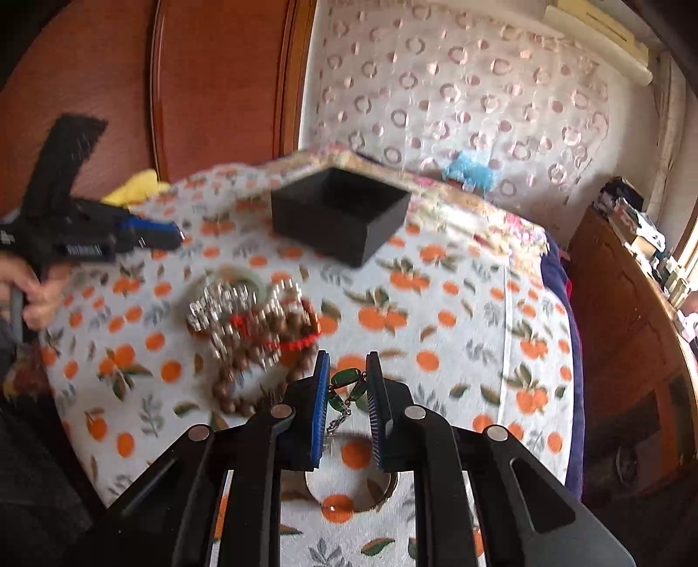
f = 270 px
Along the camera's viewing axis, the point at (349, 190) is 36.2 cm out.
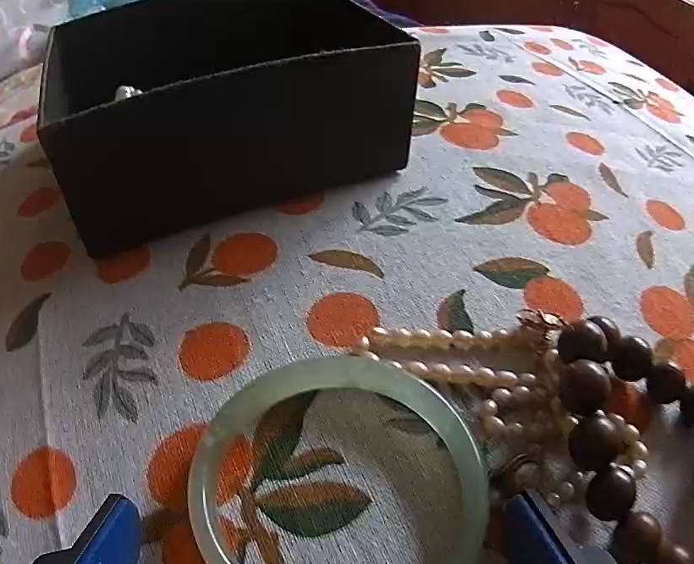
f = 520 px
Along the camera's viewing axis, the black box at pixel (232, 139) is 16.1 cm out.
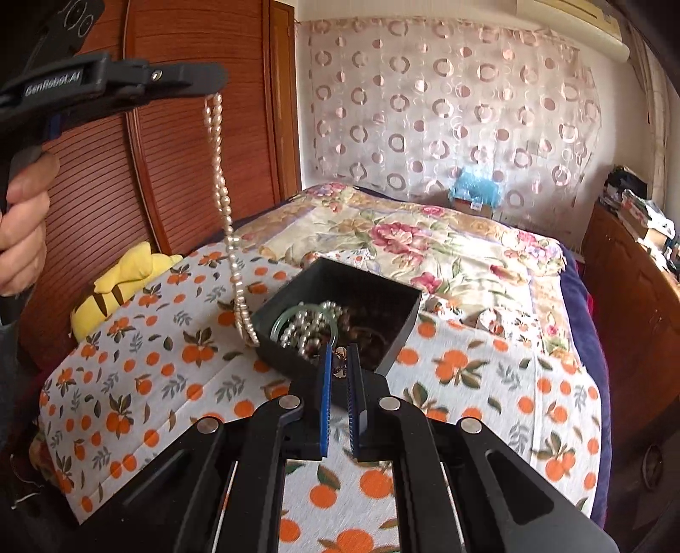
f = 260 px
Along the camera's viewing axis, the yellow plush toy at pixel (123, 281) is 52.7 cm out.
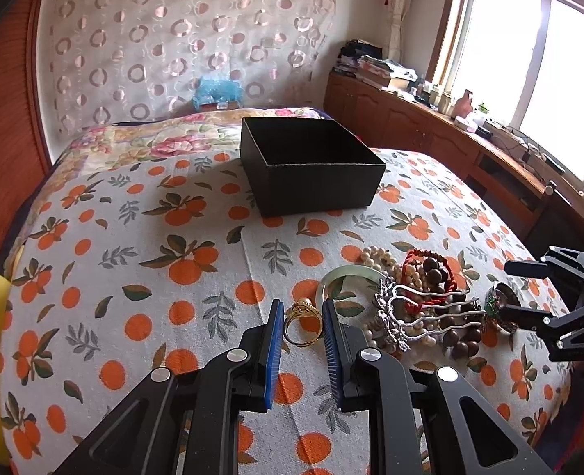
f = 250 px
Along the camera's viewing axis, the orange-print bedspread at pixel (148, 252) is 18.9 cm out.
